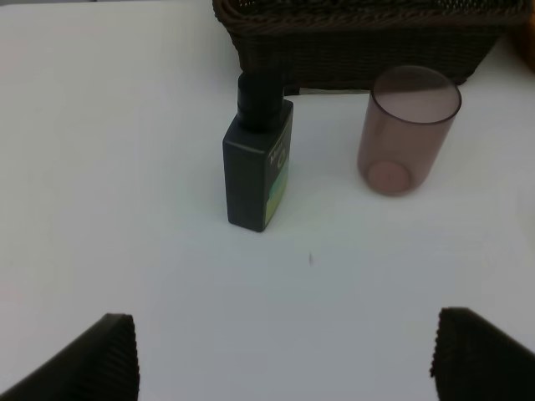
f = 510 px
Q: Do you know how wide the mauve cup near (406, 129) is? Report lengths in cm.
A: 6.3 cm.
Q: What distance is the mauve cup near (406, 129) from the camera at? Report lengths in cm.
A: 37.8 cm.
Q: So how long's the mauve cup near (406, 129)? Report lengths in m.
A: 0.111 m.
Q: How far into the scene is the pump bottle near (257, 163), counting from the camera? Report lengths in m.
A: 0.347 m.
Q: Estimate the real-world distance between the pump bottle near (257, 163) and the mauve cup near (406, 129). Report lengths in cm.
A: 11.7 cm.
